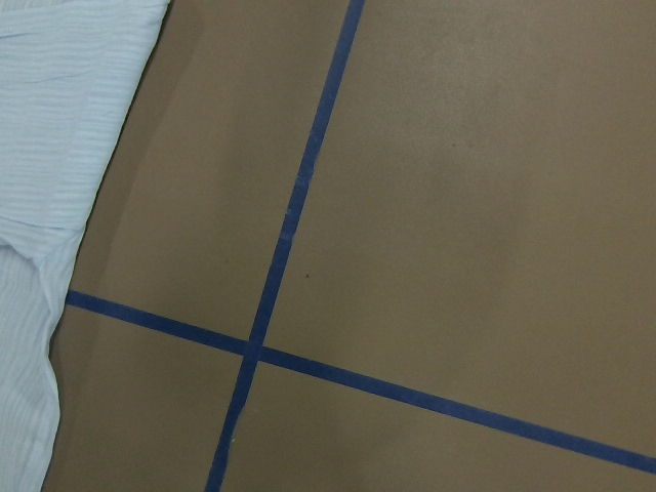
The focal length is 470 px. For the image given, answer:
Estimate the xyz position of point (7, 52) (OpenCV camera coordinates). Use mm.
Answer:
(-221, -132, 324)

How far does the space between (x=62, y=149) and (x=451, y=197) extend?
259 millimetres

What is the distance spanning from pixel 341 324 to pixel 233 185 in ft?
0.385

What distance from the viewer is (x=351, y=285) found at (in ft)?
1.019

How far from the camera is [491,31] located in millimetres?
318

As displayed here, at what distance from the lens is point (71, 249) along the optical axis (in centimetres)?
30.6

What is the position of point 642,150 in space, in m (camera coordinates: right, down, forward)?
(0.206, -0.062, 0.311)

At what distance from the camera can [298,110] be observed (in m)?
0.318

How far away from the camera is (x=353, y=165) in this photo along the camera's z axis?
1.033 ft

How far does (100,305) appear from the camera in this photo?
314mm

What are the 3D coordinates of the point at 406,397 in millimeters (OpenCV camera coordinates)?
(50, 99, 306)

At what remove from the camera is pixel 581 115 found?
31.3 cm

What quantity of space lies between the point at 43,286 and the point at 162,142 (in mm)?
118

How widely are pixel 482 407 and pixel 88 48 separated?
0.353 meters

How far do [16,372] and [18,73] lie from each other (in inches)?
7.95

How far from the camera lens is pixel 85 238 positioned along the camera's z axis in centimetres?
31.8

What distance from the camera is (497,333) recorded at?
30.7 cm

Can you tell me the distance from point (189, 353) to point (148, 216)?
0.095 metres
